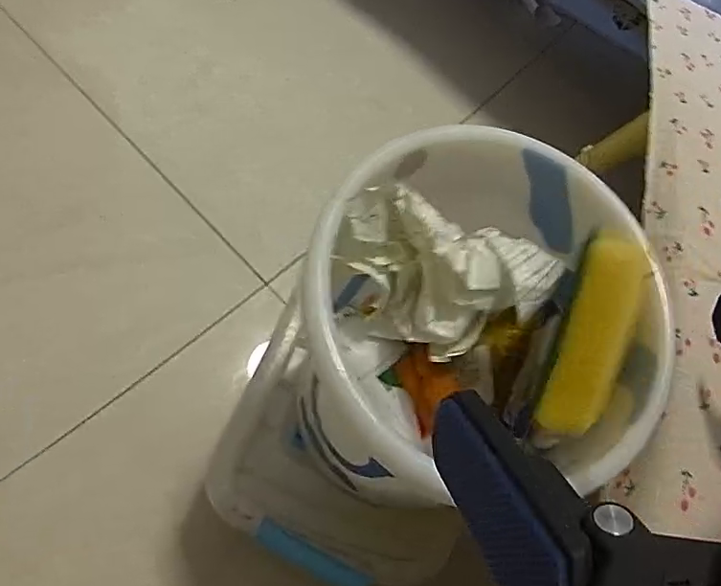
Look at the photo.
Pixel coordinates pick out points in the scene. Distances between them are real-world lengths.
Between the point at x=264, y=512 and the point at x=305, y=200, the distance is 356 millimeters.
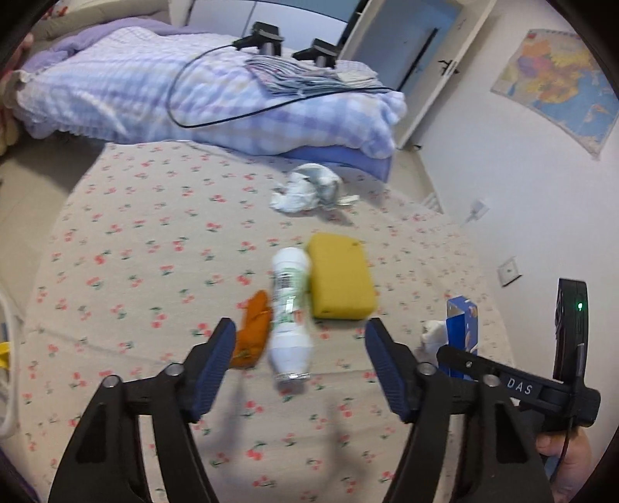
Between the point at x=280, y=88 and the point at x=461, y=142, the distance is 1539 millimeters.
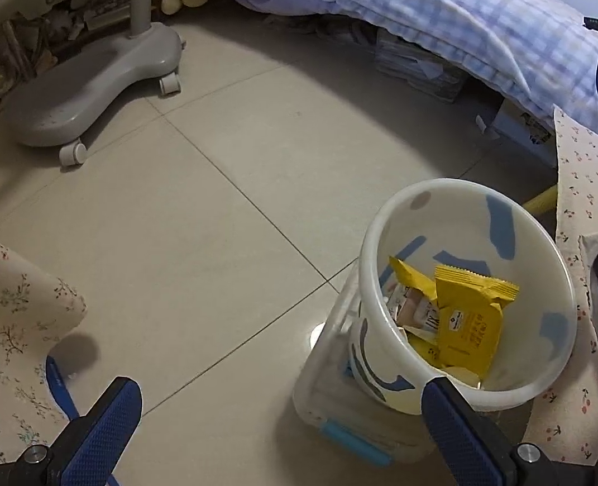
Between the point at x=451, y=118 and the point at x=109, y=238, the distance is 900 millimeters.
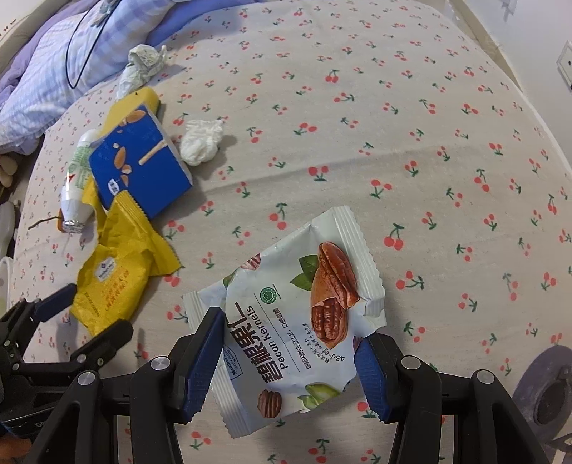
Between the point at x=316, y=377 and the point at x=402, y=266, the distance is 96 millimeters.
